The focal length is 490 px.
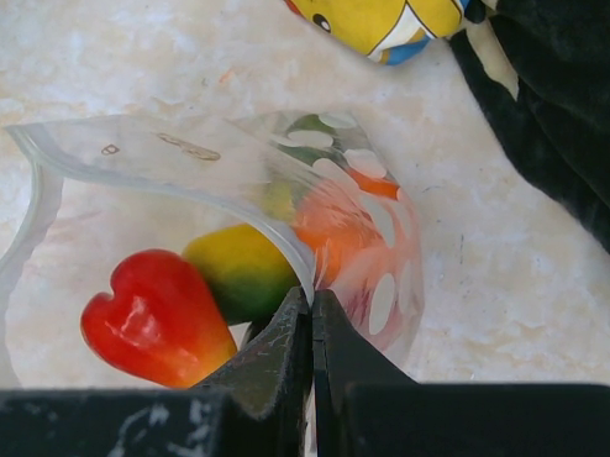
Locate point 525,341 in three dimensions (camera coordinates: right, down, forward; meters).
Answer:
(0.181, 0.093, 0.388)

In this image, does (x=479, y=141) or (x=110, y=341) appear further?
(x=479, y=141)

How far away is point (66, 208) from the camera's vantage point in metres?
0.389

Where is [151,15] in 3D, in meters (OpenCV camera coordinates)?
(-0.129, -0.178, 0.408)

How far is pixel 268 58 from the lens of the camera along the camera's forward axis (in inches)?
15.95

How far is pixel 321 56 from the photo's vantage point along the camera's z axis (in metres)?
0.406

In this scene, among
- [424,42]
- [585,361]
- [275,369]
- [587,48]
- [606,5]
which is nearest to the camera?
[275,369]

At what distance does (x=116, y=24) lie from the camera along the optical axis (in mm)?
407

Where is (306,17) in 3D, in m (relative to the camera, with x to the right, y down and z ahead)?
(0.002, -0.170, 0.388)

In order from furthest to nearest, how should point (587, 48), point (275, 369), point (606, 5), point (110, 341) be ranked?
point (587, 48), point (606, 5), point (110, 341), point (275, 369)

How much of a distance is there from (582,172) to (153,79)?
34.3cm

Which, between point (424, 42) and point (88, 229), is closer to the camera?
point (424, 42)

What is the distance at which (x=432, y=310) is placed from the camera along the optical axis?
389 mm

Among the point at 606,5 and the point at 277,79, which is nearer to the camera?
the point at 606,5

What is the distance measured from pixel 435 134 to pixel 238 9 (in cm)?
19.6

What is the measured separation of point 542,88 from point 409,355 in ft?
0.750

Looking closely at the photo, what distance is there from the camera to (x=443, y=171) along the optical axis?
1.307 feet

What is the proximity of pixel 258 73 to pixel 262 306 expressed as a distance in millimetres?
217

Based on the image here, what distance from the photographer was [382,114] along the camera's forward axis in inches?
15.83

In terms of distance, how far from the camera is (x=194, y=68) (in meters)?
0.404

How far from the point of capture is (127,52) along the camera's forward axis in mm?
405

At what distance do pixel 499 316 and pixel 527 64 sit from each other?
0.201 metres

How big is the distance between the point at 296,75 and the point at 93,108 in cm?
16.9
